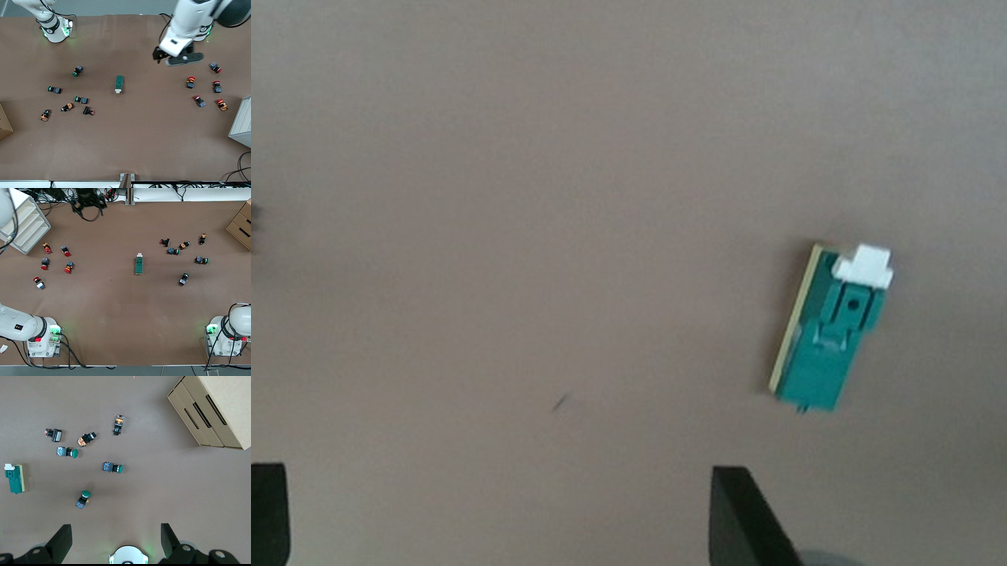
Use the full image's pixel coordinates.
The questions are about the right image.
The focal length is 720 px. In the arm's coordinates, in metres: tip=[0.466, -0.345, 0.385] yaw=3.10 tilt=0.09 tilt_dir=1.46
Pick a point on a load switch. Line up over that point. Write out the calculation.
Load switch: at (834, 325)
Spot straight below the gripper: (533, 226)
Gap right in the image ≈ 0.217 m
Gap up in the image ≈ -0.067 m
Image right, in the arm's axes = (cos(yaw), sin(yaw)) = (cos(3.10), sin(3.10)) = (-0.999, 0.042)
Image up, in the arm's axes = (-sin(yaw), cos(yaw)) = (-0.042, -0.999)
Move = gap right * image right + gap up * image up = 0.217 * (-0.999, 0.042) + (-0.067) * (-0.042, -0.999) = (-0.214, 0.076) m
New position = tip + move = (0.466, -0.345) + (-0.214, 0.076) = (0.252, -0.269) m
Length of the move = sqrt((-0.214)^2 + 0.076^2) = 0.227 m
Lined up already (within 0.02 m)? 0.227 >= 0.02, so no
